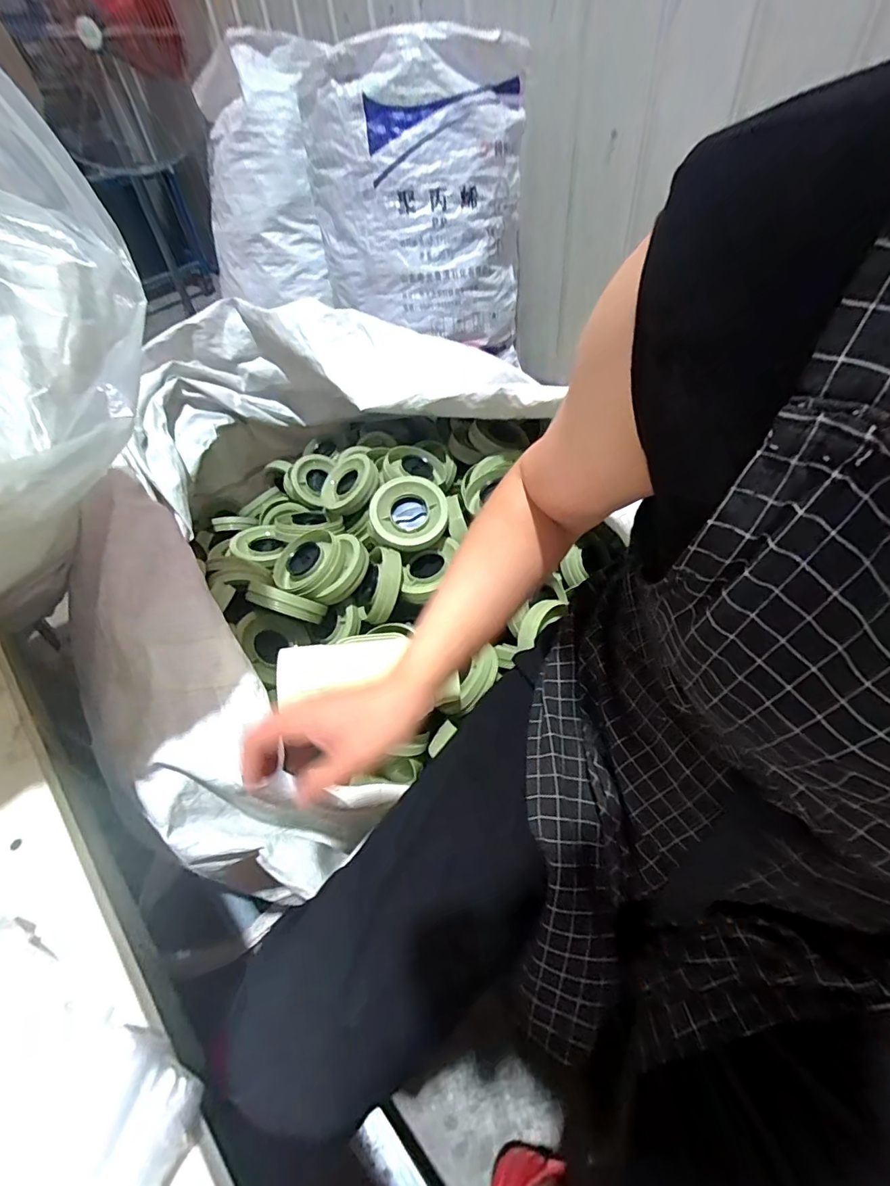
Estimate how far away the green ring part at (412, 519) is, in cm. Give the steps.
Opposite edges: (368, 514), (448, 514)
Real size ≈ 14.2 cm
Size in pixels = 448 - 368 = 80 px
Focal length ≈ 490 px
Depth = focal length × real size / size in pixels = 490 × 14.2 / 80 = 87.0 cm
